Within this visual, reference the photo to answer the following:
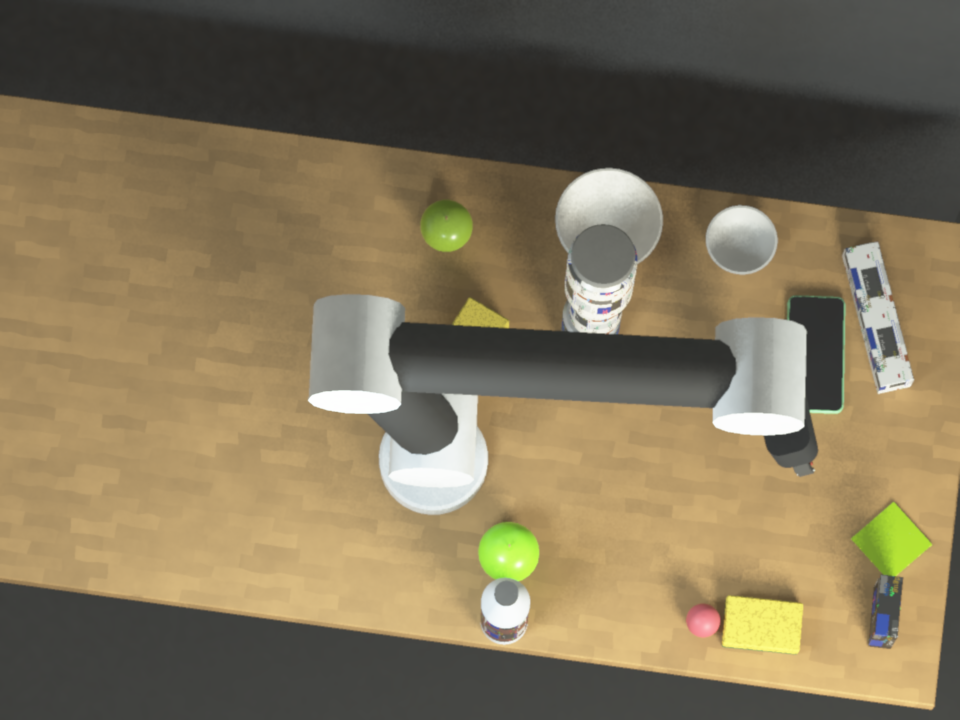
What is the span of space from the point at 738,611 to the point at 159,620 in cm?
123.8

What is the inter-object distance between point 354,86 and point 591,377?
1.118m

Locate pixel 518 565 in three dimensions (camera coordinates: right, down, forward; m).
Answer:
(0.048, 0.259, 5.079)

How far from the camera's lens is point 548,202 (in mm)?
5264

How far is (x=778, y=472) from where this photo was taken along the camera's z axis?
16.986 feet

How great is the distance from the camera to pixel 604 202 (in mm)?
5260

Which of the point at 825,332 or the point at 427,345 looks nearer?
the point at 427,345

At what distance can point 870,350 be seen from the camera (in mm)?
5187

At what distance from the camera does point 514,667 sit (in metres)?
6.030

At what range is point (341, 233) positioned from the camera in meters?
5.250

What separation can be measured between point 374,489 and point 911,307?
0.736m

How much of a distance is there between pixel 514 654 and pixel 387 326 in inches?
59.20

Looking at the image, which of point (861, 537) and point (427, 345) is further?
point (861, 537)

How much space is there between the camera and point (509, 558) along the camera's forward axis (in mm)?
5075

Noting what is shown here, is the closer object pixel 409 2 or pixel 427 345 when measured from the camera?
pixel 427 345

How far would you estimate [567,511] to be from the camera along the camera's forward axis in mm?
5162

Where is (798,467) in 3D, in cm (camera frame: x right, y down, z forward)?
(38.4, 12.9, 485.9)
